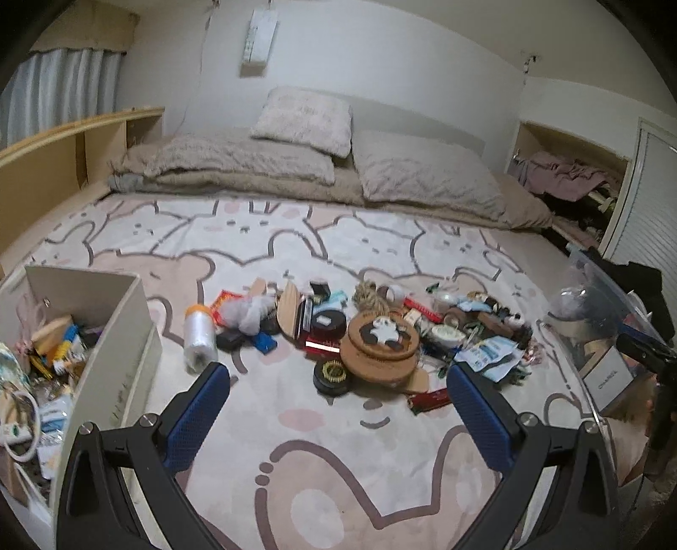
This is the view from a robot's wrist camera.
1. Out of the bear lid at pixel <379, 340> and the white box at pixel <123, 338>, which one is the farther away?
The bear lid.
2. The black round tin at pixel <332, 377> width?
4.6 cm.
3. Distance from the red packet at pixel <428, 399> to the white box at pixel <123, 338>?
35.0 cm.
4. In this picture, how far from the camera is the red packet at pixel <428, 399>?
29.0 cm.
